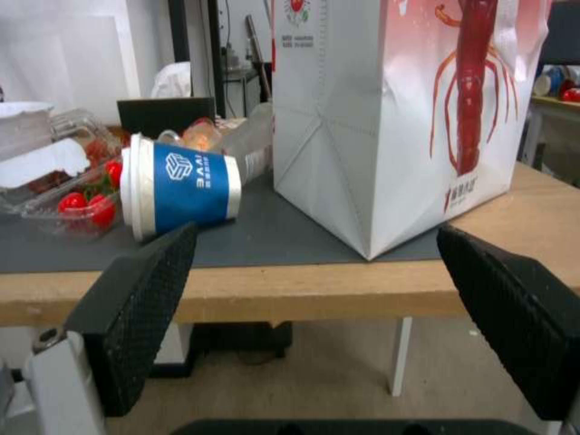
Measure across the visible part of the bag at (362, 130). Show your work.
Actual size ≈ 30.3 cm
Endpoints: (274, 130), (522, 130)
Size in the image = 522 - 274 = 248 px
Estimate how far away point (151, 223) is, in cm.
29.1
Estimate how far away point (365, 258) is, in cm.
26.9
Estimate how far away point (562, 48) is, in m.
1.014
